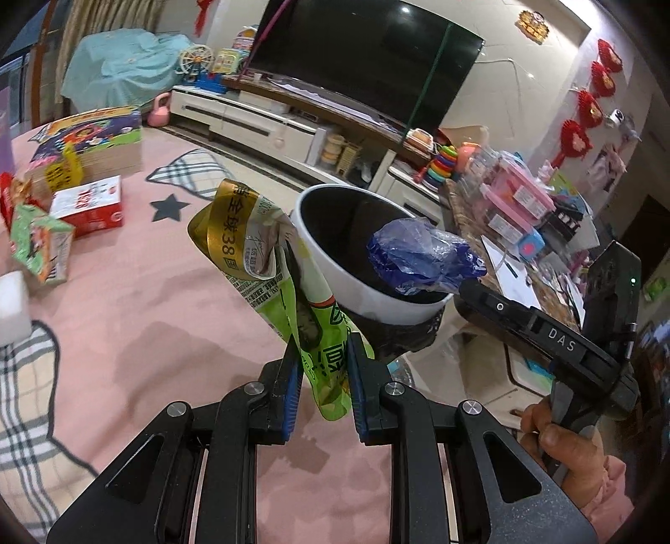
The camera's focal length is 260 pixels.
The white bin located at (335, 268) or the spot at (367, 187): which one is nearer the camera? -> The white bin located at (335, 268).
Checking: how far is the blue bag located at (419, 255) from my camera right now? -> Approx. 15.7 cm.
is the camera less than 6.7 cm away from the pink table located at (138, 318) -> No.
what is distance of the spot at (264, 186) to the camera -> Approx. 122.3 cm.
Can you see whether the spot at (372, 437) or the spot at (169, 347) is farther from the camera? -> The spot at (169, 347).
